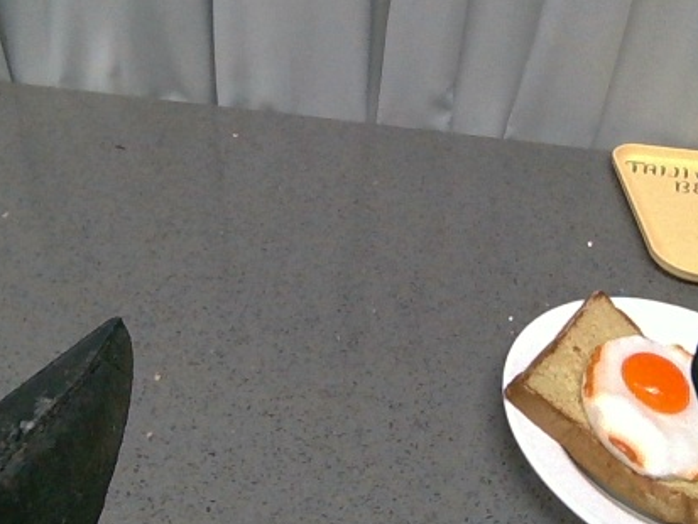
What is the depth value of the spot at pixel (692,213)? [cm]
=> 62.6 cm.
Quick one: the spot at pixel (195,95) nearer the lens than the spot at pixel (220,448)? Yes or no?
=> No.
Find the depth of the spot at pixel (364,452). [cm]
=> 39.7 cm.
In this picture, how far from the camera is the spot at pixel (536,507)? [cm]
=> 37.5 cm.
